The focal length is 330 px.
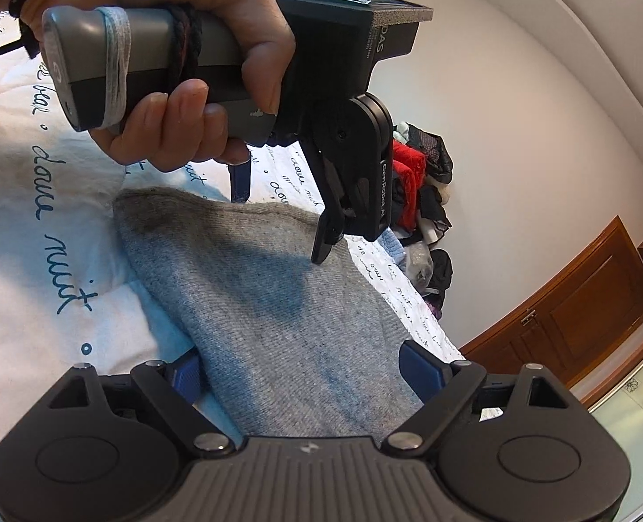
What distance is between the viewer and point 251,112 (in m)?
0.148

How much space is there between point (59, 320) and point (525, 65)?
10.446 ft

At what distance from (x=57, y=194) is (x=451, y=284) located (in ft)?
8.304

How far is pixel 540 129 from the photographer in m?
2.071

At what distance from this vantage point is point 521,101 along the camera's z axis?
2106 mm

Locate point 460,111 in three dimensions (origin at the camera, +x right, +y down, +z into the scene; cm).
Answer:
(111.1, -119.4, 228.3)

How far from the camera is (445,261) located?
7.392 ft

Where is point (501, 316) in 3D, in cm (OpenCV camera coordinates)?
(139.0, 41.7, 226.5)

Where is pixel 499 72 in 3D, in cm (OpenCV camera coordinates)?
(150.3, -157.7, 214.3)

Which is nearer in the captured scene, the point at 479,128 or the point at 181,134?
the point at 181,134

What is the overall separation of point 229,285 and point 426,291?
82.77 inches

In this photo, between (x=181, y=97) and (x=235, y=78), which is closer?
(x=181, y=97)

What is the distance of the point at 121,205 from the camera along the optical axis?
14.7 cm

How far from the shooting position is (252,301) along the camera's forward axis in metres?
0.180

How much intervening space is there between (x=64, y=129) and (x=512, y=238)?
2620 mm

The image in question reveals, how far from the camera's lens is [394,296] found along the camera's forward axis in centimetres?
52.4

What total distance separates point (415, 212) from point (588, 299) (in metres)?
1.649

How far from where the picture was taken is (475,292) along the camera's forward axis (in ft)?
7.628

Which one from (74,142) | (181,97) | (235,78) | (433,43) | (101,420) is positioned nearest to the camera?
(101,420)

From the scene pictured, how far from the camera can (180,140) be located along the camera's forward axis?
0.401 ft

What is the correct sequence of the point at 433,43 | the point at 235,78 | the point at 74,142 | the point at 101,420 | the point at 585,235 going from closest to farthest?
the point at 101,420, the point at 235,78, the point at 74,142, the point at 585,235, the point at 433,43

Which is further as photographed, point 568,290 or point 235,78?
point 568,290

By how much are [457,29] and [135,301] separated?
322.1 centimetres
